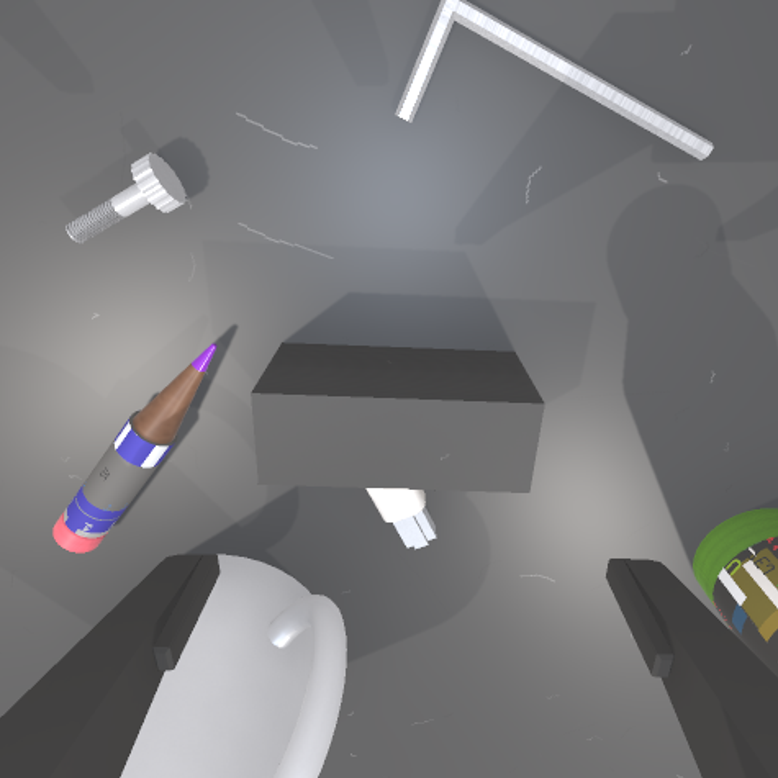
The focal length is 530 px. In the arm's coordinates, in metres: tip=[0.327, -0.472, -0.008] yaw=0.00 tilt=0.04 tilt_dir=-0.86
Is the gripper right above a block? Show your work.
Block: at (397, 418)
Going straight down, the gripper lands at: (407, 416)
Gap right in the picture ≈ -0.003 m
Gap up in the picture ≈ 0.000 m
Picture right, in the arm's axes = (cos(yaw), sin(yaw)) = (cos(0.00), sin(0.00)) = (1.000, 0.000)
Picture up, in the arm's axes = (-sin(yaw), cos(yaw)) = (0.000, 1.000)
Move = gap right · picture right + gap up · picture up = -0.003 · (1.000, 0.000) + 0.000 · (0.000, 1.000) = (-0.003, 0.000) m
Target = tip + move = (0.327, -0.472) + (-0.003, 0.000) = (0.324, -0.472) m
Distance to move = √((-0.003)² + 0.000²) = 0.003 m
Lined up (within 0.02 m)? 0.003 < 0.02, so yes
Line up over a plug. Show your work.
Plug: at (405, 513)
Going straight down, the gripper lands at: (407, 416)
Gap right in the picture ≈ 0.000 m
Gap up in the picture ≈ -0.050 m
Picture right, in the arm's axes = (cos(yaw), sin(yaw)) = (cos(0.00), sin(0.00)) = (1.000, 0.000)
Picture up, in the arm's axes = (-sin(yaw), cos(yaw)) = (0.000, 1.000)
Move = gap right · picture right + gap up · picture up = 0.000 · (1.000, 0.000) + (-0.050) · (0.000, 1.000) = (0.000, -0.050) m
Target = tip + move = (0.327, -0.472) + (0.000, -0.050) = (0.327, -0.522) m
Distance to move = √(0.000² + (-0.050)²) = 0.050 m
Lined up before moving (within 0.02 m)? 0.050 ≥ 0.02, so no
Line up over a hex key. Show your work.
Hex key: at (546, 64)
Going straight down, the gripper lands at: (407, 416)
Gap right in the picture ≈ 0.037 m
Gap up in the picture ≈ 0.084 m
Picture right, in the arm's axes = (cos(yaw), sin(yaw)) = (cos(0.00), sin(0.00)) = (1.000, 0.000)
Picture up, in the arm's axes = (-sin(yaw), cos(yaw)) = (0.000, 1.000)
Move = gap right · picture right + gap up · picture up = 0.037 · (1.000, 0.000) + 0.084 · (0.000, 1.000) = (0.037, 0.084) m
Target = tip + move = (0.327, -0.472) + (0.037, 0.084) = (0.364, -0.388) m
Distance to move = √(0.037² + 0.084²) = 0.092 m
Lined up before moving (within 0.02 m)? 0.092 ≥ 0.02, so no
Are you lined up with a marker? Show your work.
Marker: at (130, 462)
Going straight down, the gripper lands at: (407, 416)
Gap right in the picture ≈ -0.089 m
Gap up in the picture ≈ -0.027 m
Picture right, in the arm's axes = (cos(yaw), sin(yaw)) = (cos(0.00), sin(0.00)) = (1.000, 0.000)
Picture up, in the arm's axes = (-sin(yaw), cos(yaw)) = (0.000, 1.000)
Move = gap right · picture right + gap up · picture up = -0.089 · (1.000, 0.000) + (-0.027) · (0.000, 1.000) = (-0.089, -0.027) m
Target = tip + move = (0.327, -0.472) + (-0.089, -0.027) = (0.238, -0.499) m
Distance to move = √((-0.089)² + (-0.027)²) = 0.093 m
Lined up (within 0.02 m)? 0.093 ≥ 0.02, so no
